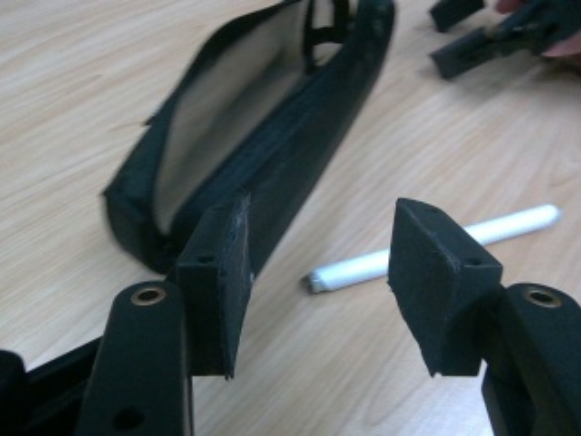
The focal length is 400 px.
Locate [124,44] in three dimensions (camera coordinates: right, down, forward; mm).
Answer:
(-132, -138, 310)

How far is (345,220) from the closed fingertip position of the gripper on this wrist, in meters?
0.112

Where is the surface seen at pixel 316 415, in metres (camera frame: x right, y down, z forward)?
(0.011, 0.083, 0.165)

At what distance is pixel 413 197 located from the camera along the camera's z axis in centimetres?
23.5

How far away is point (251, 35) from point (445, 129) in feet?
0.469

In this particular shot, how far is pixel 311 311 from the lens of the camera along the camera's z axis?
19.1 cm

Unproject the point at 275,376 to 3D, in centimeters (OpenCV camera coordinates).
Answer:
(-0.7, 7.0, 17.3)

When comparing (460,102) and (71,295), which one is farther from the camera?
(460,102)

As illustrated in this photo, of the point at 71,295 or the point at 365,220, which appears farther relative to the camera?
the point at 365,220

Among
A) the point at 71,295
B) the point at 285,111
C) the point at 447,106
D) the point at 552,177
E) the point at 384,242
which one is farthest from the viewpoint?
the point at 447,106

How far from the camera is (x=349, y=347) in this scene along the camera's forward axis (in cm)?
18.2

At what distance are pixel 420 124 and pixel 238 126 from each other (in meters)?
0.124

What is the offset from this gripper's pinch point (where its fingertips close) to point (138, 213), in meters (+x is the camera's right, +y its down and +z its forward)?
(-0.065, -0.009, 0.033)

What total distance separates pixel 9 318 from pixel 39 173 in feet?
0.299

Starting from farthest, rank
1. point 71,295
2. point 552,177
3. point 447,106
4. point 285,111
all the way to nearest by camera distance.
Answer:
point 447,106, point 552,177, point 71,295, point 285,111

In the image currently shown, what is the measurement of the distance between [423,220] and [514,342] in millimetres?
35

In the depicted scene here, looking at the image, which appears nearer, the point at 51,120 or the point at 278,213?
the point at 278,213

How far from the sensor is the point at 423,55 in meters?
0.318

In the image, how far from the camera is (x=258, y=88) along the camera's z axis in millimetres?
286

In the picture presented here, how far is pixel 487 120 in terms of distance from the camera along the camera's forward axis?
27.7cm

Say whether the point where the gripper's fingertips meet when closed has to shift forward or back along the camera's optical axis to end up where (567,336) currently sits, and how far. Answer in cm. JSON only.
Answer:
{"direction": "back", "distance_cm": 5.3}

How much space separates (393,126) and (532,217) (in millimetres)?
102

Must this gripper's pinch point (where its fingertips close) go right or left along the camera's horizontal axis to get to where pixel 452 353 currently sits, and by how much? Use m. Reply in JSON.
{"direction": "right", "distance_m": 0.025}

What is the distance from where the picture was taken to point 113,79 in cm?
28.5

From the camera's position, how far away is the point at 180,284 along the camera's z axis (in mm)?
75

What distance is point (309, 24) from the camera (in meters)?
0.270

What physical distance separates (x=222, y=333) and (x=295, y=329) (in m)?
0.113
